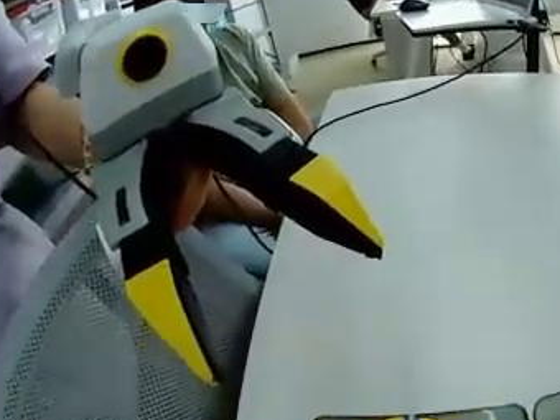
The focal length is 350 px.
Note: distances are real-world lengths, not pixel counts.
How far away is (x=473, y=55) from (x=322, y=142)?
9.596ft

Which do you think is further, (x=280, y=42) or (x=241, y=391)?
(x=280, y=42)

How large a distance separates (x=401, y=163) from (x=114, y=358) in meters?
0.359

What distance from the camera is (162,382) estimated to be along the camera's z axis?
0.234 m

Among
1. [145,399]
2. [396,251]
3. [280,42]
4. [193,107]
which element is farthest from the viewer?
[280,42]

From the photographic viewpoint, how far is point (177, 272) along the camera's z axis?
129 millimetres

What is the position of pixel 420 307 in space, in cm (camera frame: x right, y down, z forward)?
(10.5, 7.3, 23.8)

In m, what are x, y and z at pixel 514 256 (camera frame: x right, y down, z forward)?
(0.191, 0.034, 0.237)

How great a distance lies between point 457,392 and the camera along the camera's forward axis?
176mm

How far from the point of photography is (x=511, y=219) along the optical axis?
26.7 centimetres

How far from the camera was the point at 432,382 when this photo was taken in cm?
18.9

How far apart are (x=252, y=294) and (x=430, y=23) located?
24.58 inches

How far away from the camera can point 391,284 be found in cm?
26.6

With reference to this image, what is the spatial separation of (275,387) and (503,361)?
165 mm

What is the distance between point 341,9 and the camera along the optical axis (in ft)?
13.059

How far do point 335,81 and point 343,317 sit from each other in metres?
3.317

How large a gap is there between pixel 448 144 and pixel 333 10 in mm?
4446

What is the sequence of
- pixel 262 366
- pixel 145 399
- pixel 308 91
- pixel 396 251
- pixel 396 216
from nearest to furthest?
pixel 145 399
pixel 262 366
pixel 396 251
pixel 396 216
pixel 308 91

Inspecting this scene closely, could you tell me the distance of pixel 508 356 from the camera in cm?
17.8

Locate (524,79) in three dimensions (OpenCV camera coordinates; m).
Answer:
(0.430, -0.272, 0.507)

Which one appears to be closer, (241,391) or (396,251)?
(241,391)

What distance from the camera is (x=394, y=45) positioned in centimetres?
206.2

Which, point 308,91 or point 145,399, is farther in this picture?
point 308,91
